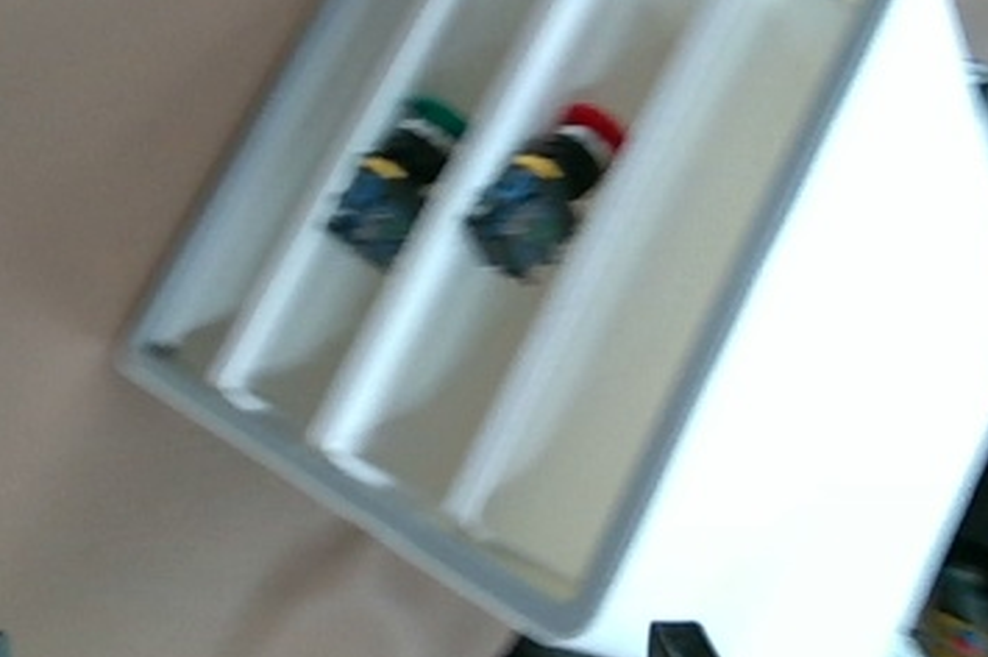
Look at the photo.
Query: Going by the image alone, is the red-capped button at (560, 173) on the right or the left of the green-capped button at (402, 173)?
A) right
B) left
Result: A)
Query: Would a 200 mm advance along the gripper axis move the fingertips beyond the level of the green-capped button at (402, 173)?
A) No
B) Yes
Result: A)
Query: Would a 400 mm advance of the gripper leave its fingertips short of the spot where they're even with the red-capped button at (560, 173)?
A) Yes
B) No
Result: B)
